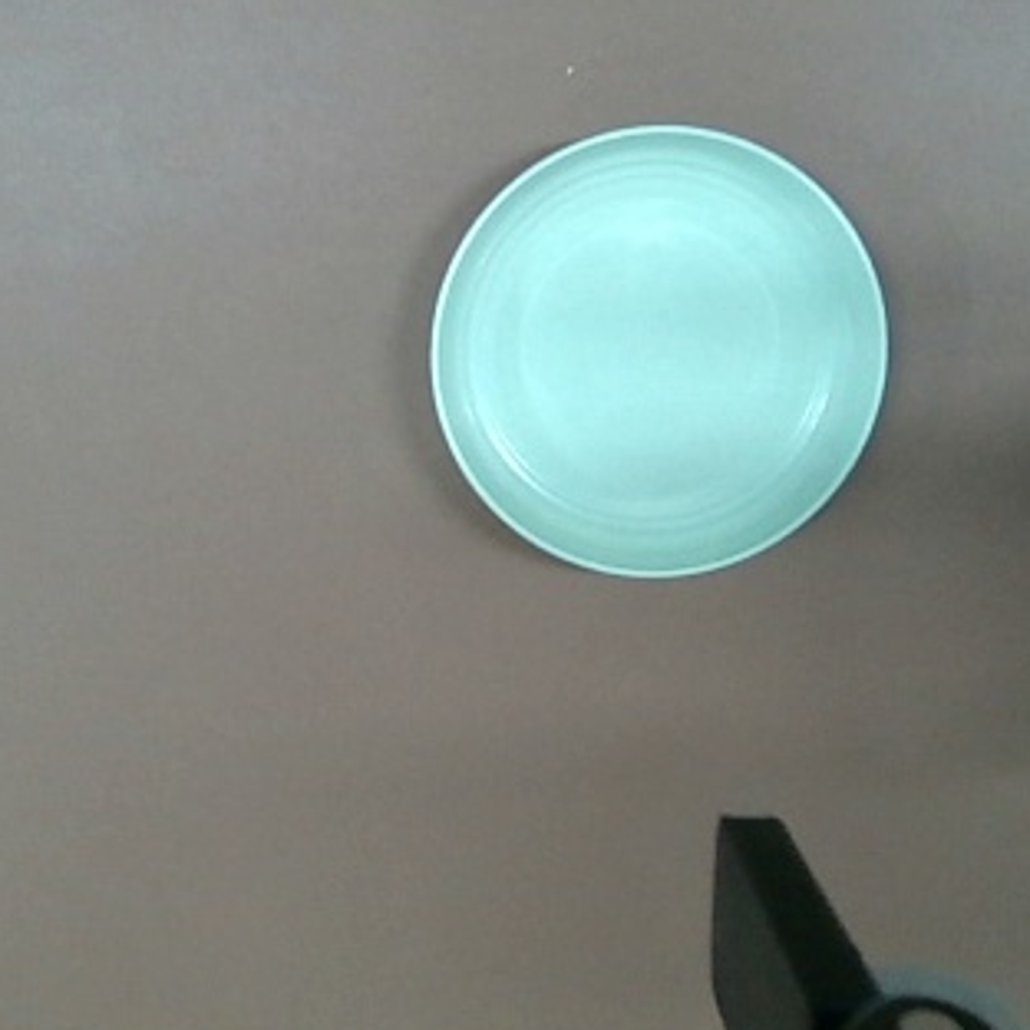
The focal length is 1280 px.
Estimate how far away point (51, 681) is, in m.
0.574
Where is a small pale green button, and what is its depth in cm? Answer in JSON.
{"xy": [661, 315], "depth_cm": 53.9}
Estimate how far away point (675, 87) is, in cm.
53.2
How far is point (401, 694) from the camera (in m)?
0.567
